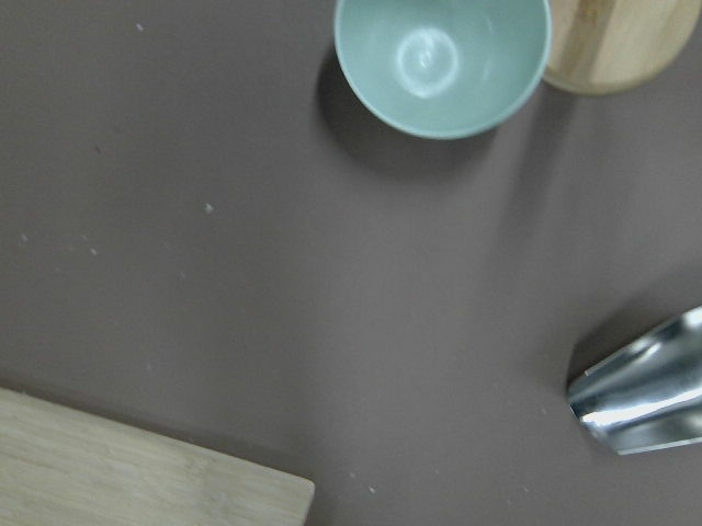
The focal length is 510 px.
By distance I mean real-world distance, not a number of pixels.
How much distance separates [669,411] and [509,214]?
182mm

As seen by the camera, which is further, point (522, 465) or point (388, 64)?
point (522, 465)

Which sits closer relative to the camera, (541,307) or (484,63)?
(484,63)

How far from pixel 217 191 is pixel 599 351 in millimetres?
304

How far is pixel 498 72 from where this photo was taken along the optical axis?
13.25 inches

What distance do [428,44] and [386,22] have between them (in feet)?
0.107

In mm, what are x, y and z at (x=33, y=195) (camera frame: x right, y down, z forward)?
(-225, -47, 358)

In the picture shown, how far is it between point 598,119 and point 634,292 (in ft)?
0.425

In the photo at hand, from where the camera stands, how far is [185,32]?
1.163ft

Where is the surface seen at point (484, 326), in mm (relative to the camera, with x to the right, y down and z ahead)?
(97, 48, 374)

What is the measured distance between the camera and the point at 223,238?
0.364 m

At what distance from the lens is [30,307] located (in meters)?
0.363

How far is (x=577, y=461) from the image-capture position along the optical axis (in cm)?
38.3

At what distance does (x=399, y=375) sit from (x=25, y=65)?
34.4 centimetres

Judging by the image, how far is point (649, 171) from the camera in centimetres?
37.1

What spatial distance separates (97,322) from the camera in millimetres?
365

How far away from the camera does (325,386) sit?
0.373m

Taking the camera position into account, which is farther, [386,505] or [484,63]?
[386,505]

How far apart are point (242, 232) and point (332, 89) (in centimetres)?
12.1

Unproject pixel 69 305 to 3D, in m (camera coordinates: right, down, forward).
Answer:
(-0.203, 0.031, 0.364)

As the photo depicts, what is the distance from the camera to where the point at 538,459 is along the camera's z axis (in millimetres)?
382
